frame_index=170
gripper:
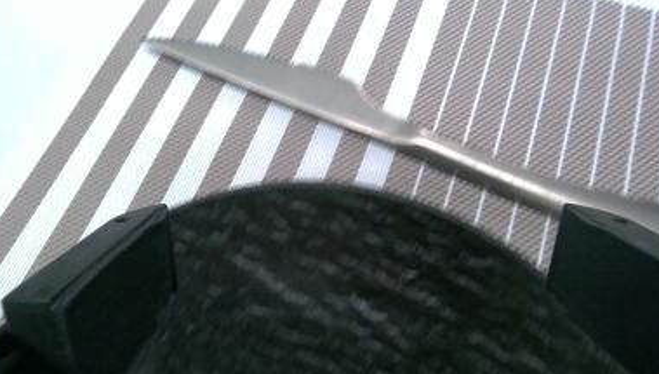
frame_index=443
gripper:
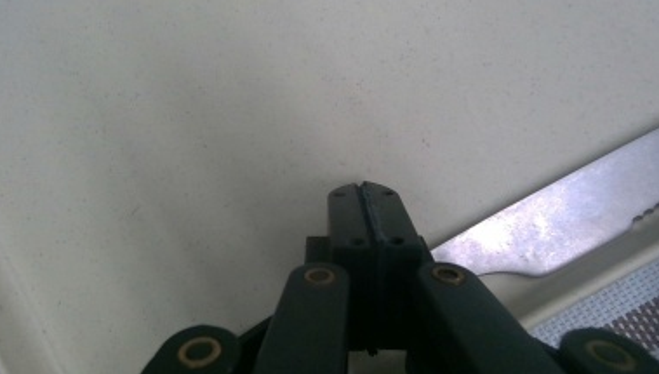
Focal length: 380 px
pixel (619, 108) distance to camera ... 0.102 m
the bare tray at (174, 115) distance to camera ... 0.120 m
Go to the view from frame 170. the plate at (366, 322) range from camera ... 0.119 m
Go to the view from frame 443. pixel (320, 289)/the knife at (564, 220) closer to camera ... Pixel (320, 289)
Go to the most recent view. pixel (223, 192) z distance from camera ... 0.117 m
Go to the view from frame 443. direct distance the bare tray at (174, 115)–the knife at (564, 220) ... 0.118 m
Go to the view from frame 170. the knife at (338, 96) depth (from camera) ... 0.159 m
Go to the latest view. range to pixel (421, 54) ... 0.110 m
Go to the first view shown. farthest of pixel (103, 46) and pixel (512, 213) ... Pixel (103, 46)
